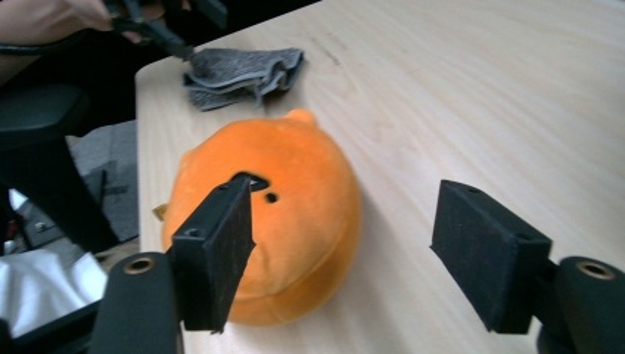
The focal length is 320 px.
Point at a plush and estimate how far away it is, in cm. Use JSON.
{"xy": [286, 199], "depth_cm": 16.1}
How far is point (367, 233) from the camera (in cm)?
24.7
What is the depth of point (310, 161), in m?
0.181
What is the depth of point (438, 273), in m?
0.218
